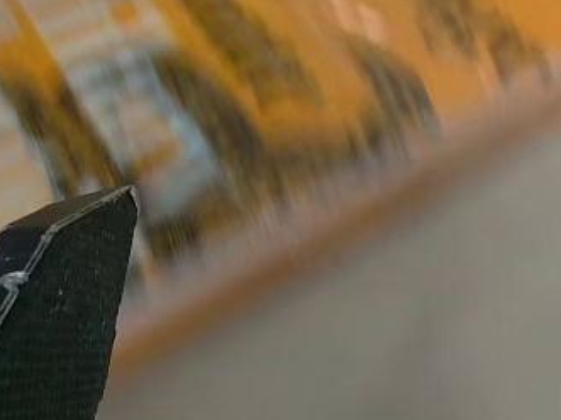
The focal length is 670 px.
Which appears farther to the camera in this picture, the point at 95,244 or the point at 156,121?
the point at 156,121

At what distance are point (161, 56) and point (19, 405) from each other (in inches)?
5.89

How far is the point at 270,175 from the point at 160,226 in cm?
3.1

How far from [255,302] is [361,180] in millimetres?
44

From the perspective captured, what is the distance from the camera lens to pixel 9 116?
0.188 metres

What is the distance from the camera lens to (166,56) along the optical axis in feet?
0.661

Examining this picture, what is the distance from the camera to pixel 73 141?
18.2cm

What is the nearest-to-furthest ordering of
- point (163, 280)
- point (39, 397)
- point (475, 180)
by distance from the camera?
point (39, 397) < point (163, 280) < point (475, 180)

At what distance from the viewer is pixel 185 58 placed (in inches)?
7.91

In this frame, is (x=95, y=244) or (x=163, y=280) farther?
(x=163, y=280)

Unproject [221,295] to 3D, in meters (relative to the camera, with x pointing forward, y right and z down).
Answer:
(0.173, -0.015, 0.021)

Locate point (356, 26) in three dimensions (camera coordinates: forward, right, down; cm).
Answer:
(21.0, 2.5, -5.9)

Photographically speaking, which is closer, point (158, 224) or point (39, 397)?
point (39, 397)

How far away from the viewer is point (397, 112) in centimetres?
19.0

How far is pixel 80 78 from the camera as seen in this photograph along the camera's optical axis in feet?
0.644

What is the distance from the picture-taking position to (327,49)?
204 millimetres

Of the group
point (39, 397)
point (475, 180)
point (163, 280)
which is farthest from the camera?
point (475, 180)

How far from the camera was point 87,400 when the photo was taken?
3.29 inches

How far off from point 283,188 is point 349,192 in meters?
0.018

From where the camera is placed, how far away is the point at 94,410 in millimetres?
86

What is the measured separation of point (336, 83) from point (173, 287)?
7.9 cm

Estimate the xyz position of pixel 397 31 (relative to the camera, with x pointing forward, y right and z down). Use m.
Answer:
(0.209, 0.038, -0.058)

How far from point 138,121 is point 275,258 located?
2.14 inches
